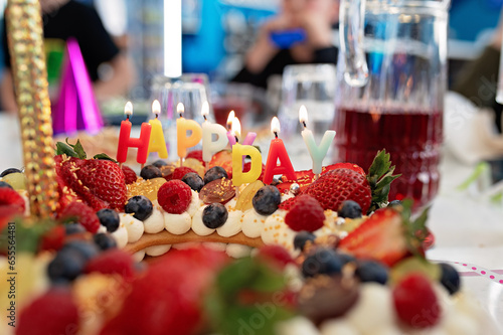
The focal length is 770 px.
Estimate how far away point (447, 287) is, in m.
0.372
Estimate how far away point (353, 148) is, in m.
0.578
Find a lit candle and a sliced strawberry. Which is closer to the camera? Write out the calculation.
Lit candle: pixel (240, 159), depth: about 43.9 cm
Sliced strawberry: pixel (378, 238), depth: about 37.3 cm
Compare the depths: 37.3 < 43.9
Closer: sliced strawberry
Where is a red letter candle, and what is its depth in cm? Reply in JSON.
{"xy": [276, 156], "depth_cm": 44.7}
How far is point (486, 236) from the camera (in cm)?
55.1
